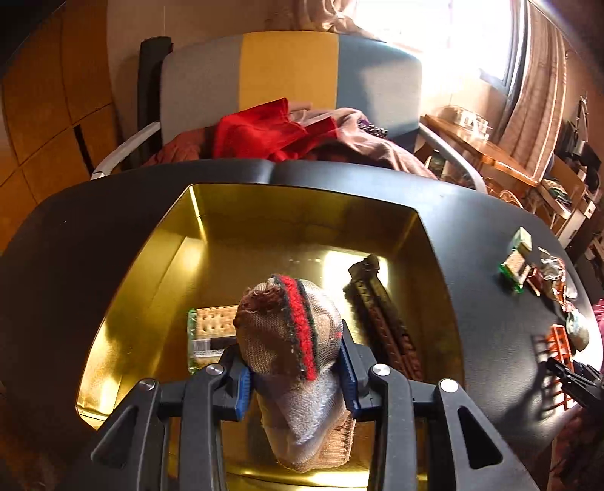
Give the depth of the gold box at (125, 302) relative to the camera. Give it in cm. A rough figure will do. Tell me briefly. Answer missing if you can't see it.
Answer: Somewhere near 16 centimetres.
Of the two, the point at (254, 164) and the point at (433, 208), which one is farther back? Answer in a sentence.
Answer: The point at (254, 164) is the farther one.
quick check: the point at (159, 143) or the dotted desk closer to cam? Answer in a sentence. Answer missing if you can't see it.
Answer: missing
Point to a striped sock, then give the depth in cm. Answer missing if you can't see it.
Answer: (291, 340), 8 centimetres
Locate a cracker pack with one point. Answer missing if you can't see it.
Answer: (211, 325)
